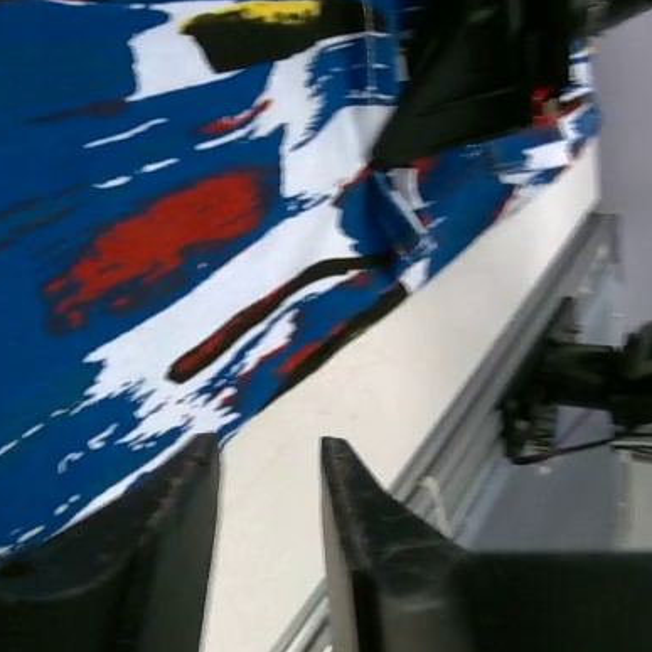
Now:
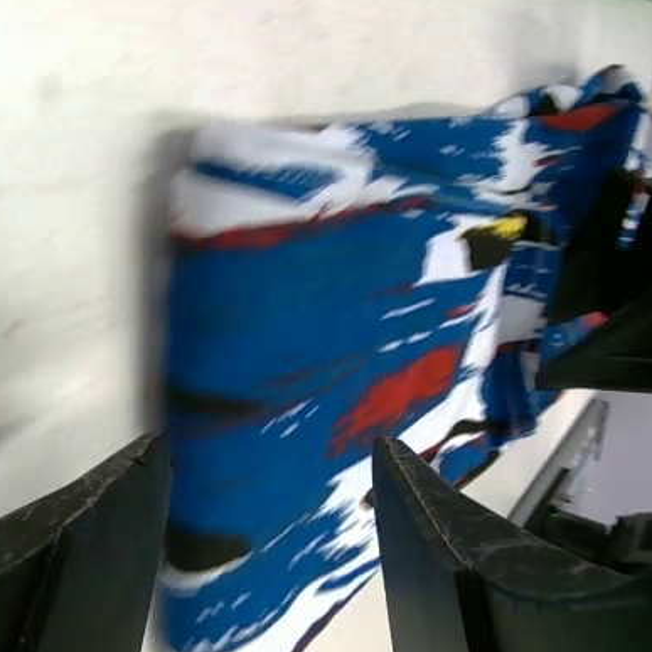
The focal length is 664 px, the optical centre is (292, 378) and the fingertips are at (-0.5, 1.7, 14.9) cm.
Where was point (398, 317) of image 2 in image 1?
[116, 142]
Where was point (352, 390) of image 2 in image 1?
[58, 244]
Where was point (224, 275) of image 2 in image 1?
out of view
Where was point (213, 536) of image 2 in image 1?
out of view
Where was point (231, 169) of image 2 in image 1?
out of view
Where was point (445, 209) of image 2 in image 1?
out of view
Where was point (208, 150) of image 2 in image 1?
out of view
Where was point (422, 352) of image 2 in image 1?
[175, 185]
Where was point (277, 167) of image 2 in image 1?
out of view
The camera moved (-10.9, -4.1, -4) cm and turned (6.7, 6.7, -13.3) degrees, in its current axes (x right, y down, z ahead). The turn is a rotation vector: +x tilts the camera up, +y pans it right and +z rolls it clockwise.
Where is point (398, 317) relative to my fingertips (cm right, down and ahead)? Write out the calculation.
Match in image 1: (116, 142)
Lens distortion: small
Corrected for the turn = (116, 142) rotated by (-6.7, -6.7, 13.3) degrees = (90, 177)
Parallax in x = 90 − 398 = -308 px
Pixels from centre = 90 − 292 = -202 px
Depth = (focal length × move right − pixels from centre × move ahead) ÷ parallax = (664 × (-10.9) − (-202) × (-4)) ÷ (-308) = (-7237.6 − 808) ÷ (-308) = -8045.6 ÷ (-308) = 26.1 cm
Right of the camera = (x − centre x) × depth ÷ focal length = (398 − 292) × 26.1 ÷ 664 = 4.2 cm
Down from the camera = (y − centre y) × depth ÷ focal length = (317 − 378) × 26.1 ÷ 664 = -2.4 cm
Offset = (right, down, depth) − fingertips = (4.2, -2.4, 26.1) − (-0.5, 1.7, 14.9) = (4.7, -4.1, 11.2) cm
Is that point where the fingertips would close? no
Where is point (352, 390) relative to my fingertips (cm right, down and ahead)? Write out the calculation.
Match in image 1: (58, 244)
Lens distortion: small
Corrected for the turn = (58, 244) rotated by (-6.7, -6.7, 13.3) degrees = (3, 258)
Parallax in x = 3 − 352 = -349 px
Pixels from centre = 3 − 292 = -289 px
Depth = (focal length × move right − pixels from centre × move ahead) ÷ parallax = (664 × (-10.9) − (-289) × (-4)) ÷ (-349) = (-7237.6 − 1156) ÷ (-349) = -8393.6 ÷ (-349) = 24.1 cm
Right of the camera = (x − centre x) × depth ÷ focal length = (352 − 292) × 24.1 ÷ 664 = 2.2 cm
Down from the camera = (y − centre y) × depth ÷ focal length = (390 − 378) × 24.1 ÷ 664 = 0.4 cm
Offset = (right, down, depth) − fingertips = (2.2, 0.4, 24.1) − (-0.5, 1.7, 14.9) = (2.7, -1.3, 9.2) cm
Is that point where the fingertips would close? no
